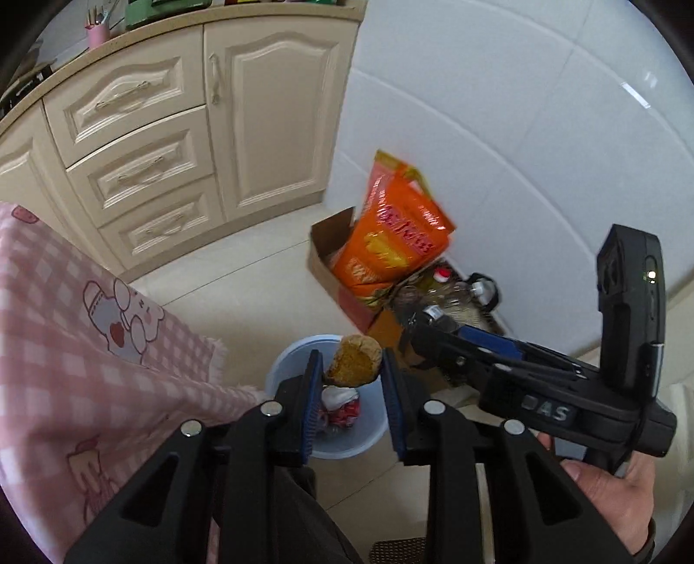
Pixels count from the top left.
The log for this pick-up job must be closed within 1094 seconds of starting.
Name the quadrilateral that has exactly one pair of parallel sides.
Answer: A trapezoid (trapezium in British English)
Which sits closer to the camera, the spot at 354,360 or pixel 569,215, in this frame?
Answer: spot at 354,360
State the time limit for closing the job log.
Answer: 1094 seconds
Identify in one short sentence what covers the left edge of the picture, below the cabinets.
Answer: It is a pink and white checked cloth with cartoon characters on it.
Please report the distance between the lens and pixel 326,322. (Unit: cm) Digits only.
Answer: 83.2
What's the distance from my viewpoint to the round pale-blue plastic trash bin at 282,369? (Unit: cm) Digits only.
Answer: 50.2
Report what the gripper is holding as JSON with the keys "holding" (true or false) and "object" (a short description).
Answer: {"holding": true, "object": "brownish-yellow lump"}
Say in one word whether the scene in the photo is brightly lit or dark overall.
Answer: Bright
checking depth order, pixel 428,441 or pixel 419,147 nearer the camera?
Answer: pixel 428,441
